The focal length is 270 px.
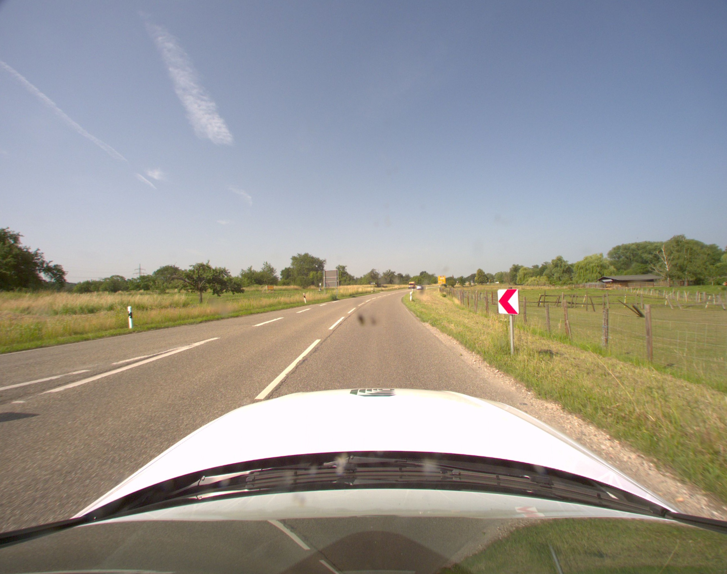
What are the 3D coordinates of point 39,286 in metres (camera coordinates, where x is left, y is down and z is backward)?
(37.93, 0.08, -31.31)

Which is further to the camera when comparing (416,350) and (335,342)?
(335,342)

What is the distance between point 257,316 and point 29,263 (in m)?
34.7

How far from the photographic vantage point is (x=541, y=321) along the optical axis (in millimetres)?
15799

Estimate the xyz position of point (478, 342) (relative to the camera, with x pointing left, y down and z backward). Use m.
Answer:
(-2.62, 1.35, -6.50)

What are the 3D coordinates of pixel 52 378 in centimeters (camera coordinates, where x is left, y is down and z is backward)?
(558, 163, -480)

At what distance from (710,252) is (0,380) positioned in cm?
11531

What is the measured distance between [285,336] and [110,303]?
20.9 meters

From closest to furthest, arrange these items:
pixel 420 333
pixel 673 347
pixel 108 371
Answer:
pixel 108 371 < pixel 420 333 < pixel 673 347

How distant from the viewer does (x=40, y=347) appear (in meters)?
8.40

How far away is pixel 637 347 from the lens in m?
9.63

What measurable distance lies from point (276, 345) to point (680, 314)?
91.6ft

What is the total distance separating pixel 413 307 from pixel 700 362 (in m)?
11.4

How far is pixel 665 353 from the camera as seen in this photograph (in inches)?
346

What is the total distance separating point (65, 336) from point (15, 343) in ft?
4.01

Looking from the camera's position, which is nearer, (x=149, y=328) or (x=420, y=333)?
(x=420, y=333)

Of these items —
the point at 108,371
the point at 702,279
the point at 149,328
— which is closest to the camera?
the point at 108,371

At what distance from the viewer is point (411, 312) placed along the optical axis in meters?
16.0

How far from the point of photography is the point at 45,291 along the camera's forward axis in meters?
28.7

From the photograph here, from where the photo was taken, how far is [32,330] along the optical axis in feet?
32.4

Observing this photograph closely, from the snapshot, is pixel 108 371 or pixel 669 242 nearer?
pixel 108 371

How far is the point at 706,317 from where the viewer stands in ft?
57.4

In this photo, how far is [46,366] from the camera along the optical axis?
5740 millimetres
